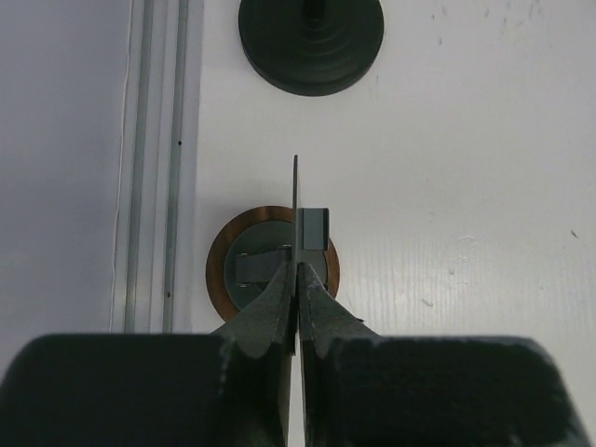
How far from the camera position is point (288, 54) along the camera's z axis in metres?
0.270

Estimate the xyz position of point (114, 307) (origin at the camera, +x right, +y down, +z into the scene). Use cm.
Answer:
(-14.6, 6.2, 28.6)

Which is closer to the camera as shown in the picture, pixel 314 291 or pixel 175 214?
pixel 314 291

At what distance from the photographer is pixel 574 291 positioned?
10.84 inches

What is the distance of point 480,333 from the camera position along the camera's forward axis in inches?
10.59

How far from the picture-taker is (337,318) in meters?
0.089

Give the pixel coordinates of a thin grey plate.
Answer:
(296,216)

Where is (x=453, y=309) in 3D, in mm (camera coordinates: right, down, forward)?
(114, 60, 270)

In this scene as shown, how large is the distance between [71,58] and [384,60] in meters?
0.239

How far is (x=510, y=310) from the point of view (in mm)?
272

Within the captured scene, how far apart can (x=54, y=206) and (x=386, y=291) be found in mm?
246

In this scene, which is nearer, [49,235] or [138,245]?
[49,235]

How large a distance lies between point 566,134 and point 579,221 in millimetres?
70

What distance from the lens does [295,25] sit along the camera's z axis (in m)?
0.269

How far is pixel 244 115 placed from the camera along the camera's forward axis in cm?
28.0

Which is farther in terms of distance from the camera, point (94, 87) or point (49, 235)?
point (94, 87)

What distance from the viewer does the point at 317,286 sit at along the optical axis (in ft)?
0.377

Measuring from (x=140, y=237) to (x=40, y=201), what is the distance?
7.0 centimetres
